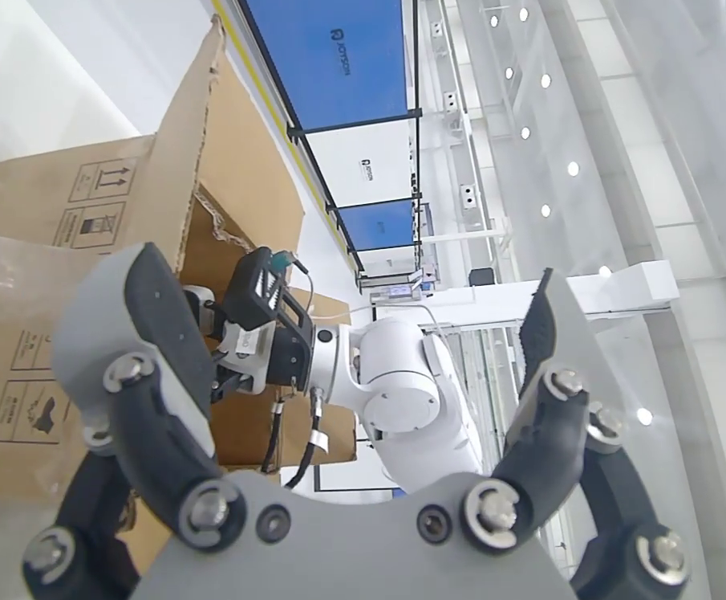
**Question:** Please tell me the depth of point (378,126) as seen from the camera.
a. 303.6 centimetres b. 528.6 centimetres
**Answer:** a.

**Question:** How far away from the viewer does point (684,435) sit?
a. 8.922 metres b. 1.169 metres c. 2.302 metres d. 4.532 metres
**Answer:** d.

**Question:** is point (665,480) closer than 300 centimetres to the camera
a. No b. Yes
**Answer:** a.

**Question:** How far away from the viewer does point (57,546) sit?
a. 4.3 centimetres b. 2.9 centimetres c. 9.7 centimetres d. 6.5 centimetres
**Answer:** d.

